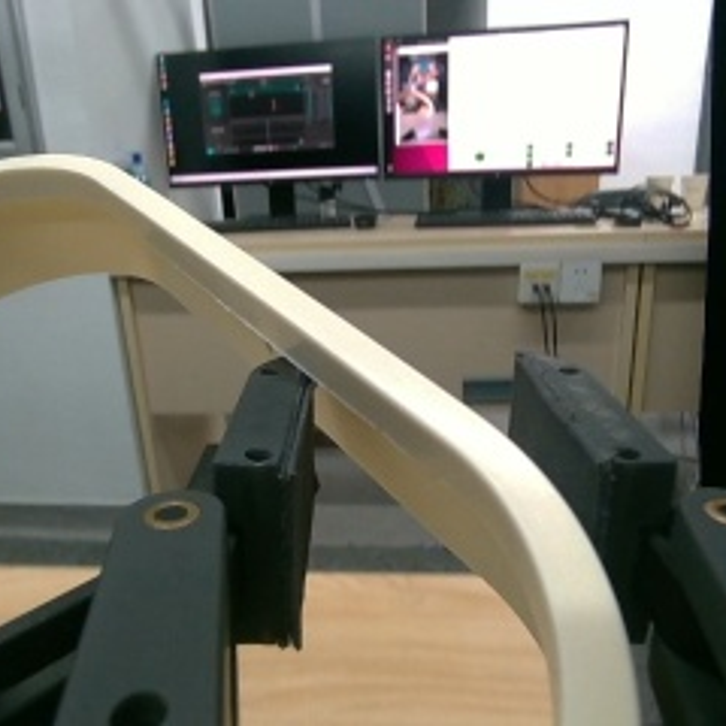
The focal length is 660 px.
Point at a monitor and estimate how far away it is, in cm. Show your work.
Location: (267, 107)
Edges: (165, 136), (376, 122)
Apparent size = sqrt((376 - 165)**2 + (136 - 122)**2) = 211 px
Actual size ~ 58.2 cm
Depth = focal length * actual size / apparent size = 660 * 58.2 / 211 = 182.0 cm
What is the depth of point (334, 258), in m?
1.433
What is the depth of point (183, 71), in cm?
174.8
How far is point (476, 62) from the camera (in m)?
1.613
